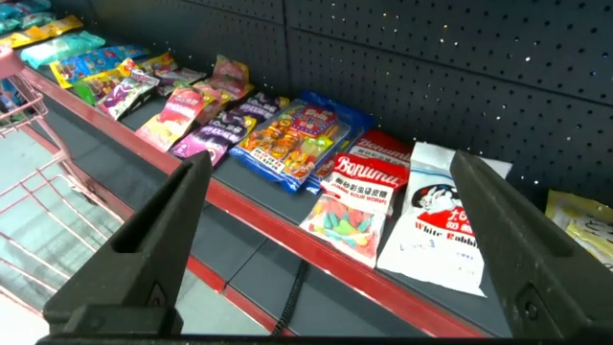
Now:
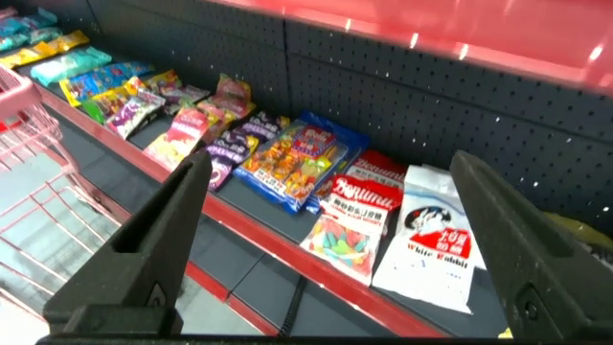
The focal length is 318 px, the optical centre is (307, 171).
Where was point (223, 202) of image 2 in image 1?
[219, 183]
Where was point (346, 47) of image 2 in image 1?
[348, 17]
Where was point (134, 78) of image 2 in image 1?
[128, 59]
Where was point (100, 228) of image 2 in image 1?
[94, 219]
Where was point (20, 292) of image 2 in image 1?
[10, 283]
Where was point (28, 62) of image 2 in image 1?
[19, 46]
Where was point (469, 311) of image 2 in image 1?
[483, 294]
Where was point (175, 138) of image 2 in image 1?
[169, 119]
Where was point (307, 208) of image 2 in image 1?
[308, 188]
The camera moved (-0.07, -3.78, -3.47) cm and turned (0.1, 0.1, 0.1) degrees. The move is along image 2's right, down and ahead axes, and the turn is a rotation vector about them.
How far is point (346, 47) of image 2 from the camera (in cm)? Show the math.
In image 1: (348, 17)
Lens distortion: small
With the camera's turn undone = (348, 17) rotated by (-0.1, -0.1, -0.1) degrees = (347, 18)
Shift in y = 18 - 47 = -29 px
Pixels from centre = 18 - 171 = -153 px
Depth = (focal length * move down - pixels from centre * move ahead) / shift = (318 * (-3.78) - (-153) * (-3.47)) / (-29) = (-1202.04 - 530.91) / (-29) = -1732.95 / (-29) = 59.8 cm
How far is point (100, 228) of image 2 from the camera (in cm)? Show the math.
In image 1: (94, 219)
Lens distortion: small
With the camera's turn undone = (94, 219) rotated by (-0.1, -0.1, -0.1) degrees = (93, 220)
Shift in y = 220 - 228 = -8 px, too small to triangulate
Depth by eye ~ 116.9 cm
